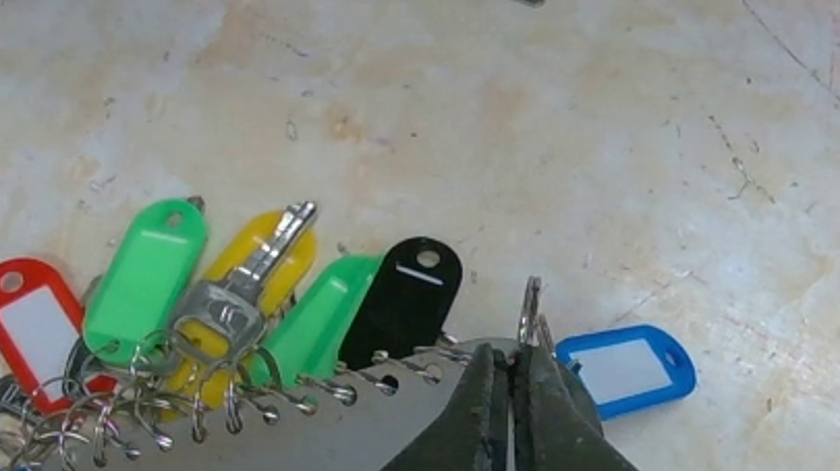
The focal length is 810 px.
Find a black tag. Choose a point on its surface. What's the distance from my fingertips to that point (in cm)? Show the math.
Where the fingertips would meet: at (515, 369), depth ≈ 14.9 cm
Black tag: at (401, 316), depth ≈ 21.2 cm
Ahead = object depth - fingertip depth = 21.2 - 14.9 = 6.3 cm
Right of the fingertips ≈ -2.9 cm
Down from the fingertips ≈ -0.6 cm
Total distance = √(ahead² + right² + down²) = √(6.3² + (-2.9)² + (-0.6)²) = 7.0 cm
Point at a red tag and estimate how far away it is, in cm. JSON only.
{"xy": [28, 306], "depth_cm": 21.7}
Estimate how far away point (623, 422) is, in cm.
21.2
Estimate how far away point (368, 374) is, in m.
0.18
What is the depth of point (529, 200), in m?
0.23
